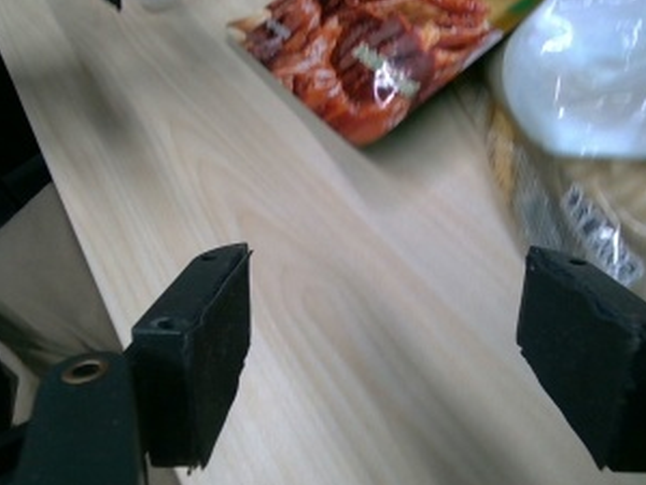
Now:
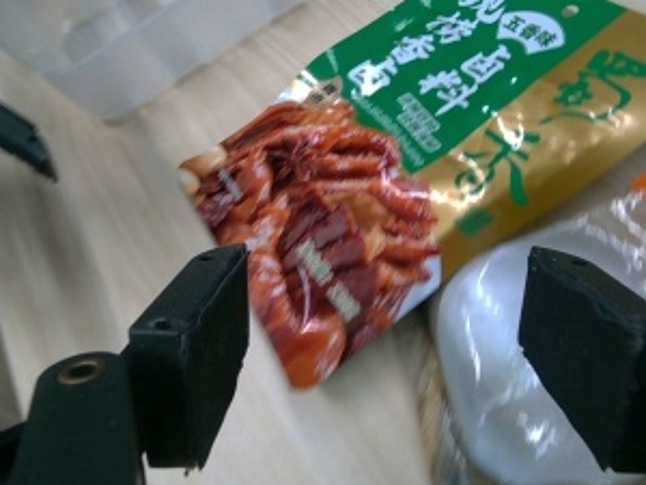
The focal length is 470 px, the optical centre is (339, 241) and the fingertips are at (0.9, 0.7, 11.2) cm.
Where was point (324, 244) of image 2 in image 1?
[378, 43]
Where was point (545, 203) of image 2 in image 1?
out of view
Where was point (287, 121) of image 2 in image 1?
out of view
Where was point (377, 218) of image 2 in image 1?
[430, 16]
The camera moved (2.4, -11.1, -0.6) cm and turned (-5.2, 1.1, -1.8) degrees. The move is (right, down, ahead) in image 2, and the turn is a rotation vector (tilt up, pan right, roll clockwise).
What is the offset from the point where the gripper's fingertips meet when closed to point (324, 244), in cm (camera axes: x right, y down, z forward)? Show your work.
In image 1: (378, 43)
Lens distortion: small
Without the rotation = (378, 43) rotated by (5.2, -1.1, 1.8) degrees = (378, -8)
Disparity in y = -8 - 244 = -252 px
Pixels from centre = -8 - 241 = -249 px
Depth = (focal length * move down - pixels from centre * move ahead) / disparity = (470 * (-11.1) - (-249) * (-0.6)) / (-252) = (-5217 - 149.4) / (-252) = -5366.4 / (-252) = 21.3 cm
Right of the camera = (x - centre x) * depth / focal length = (324 - 339) * 21.3 / 470 = -0.7 cm
Down from the camera = (y - centre y) * depth / focal length = (244 - 241) * 21.3 / 470 = 0.1 cm
Offset = (right, down, depth) - fingertips = (-0.7, 0.1, 21.3) - (0.9, 0.7, 11.2) = (-1.6, -0.6, 10.1) cm
Would closing now pinch that exact spot? no
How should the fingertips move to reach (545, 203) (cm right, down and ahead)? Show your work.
In image 1: out of view, so can't triangulate
Depth ≈ 19.2 cm
Right of the camera = (x - centre x) * depth / focal length = (545 - 339) * 19.2 / 470 = 8.4 cm
Down from the camera = (y - centre y) * depth / focal length = (203 - 241) * 19.2 / 470 = -1.6 cm
Offset = (right, down, depth) - fingertips = (8.4, -1.6, 19.2) - (0.9, 0.7, 11.2) = (7.5, -2.3, 8.0) cm
Would closing now pinch that exact spot? no
